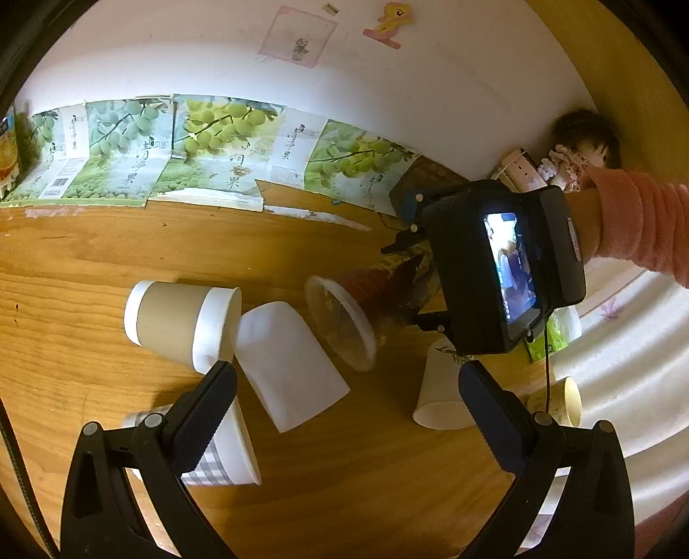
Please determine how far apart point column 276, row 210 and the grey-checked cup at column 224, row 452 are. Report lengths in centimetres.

27.8 centimetres

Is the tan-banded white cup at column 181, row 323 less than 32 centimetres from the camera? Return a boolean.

True

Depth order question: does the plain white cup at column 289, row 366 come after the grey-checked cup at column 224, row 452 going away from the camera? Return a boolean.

True

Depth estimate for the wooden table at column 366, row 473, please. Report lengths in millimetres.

198 millimetres

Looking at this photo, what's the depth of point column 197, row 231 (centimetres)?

25.3 centimetres

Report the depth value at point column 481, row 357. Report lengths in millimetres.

340 millimetres

